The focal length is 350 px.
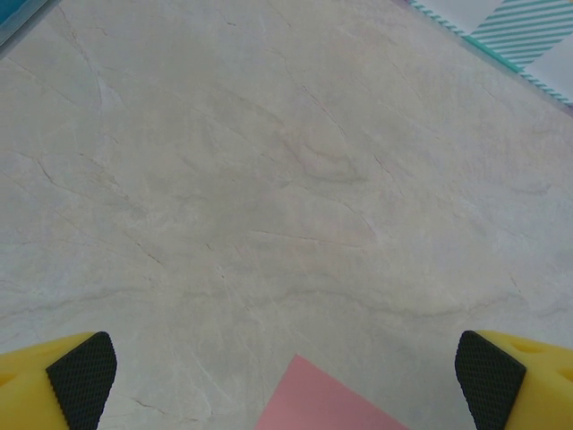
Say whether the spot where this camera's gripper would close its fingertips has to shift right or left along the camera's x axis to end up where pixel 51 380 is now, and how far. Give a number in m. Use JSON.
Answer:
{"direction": "left", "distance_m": 0.047}

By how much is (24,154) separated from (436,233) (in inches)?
14.64

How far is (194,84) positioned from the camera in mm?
326

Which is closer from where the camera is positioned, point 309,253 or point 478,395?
point 478,395

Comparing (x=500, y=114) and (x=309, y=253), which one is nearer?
(x=309, y=253)

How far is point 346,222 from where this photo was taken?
330 millimetres

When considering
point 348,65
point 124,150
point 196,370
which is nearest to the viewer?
point 196,370

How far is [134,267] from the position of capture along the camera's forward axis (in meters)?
0.273

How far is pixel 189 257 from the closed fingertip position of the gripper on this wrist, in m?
0.207

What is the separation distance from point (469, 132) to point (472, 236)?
124mm

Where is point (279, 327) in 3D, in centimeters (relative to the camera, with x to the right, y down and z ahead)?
(-0.1, 9.2, 28.9)

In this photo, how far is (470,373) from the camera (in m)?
0.087

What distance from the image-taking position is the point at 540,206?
0.397 m

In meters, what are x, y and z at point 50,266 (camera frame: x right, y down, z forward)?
(-0.171, 0.037, 0.258)

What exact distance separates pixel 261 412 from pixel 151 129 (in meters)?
0.249

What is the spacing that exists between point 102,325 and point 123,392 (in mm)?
50

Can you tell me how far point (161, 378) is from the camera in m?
0.258

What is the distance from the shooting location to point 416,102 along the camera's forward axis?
1.278 ft

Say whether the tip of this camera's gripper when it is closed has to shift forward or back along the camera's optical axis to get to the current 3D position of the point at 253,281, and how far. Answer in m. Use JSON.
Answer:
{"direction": "forward", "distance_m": 0.201}

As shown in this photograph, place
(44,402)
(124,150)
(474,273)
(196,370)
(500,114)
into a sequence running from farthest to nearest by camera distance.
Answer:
(500,114)
(474,273)
(124,150)
(196,370)
(44,402)

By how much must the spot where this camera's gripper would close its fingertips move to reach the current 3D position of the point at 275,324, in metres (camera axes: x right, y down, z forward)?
(-0.006, 0.054, 0.196)

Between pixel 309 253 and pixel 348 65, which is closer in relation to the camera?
pixel 309 253

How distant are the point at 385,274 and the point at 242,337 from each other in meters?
0.142

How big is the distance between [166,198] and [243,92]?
127 millimetres

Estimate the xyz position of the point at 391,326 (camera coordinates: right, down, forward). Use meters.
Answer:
(0.099, 0.099, 0.315)

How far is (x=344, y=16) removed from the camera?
395 mm

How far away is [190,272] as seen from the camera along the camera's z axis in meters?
0.283
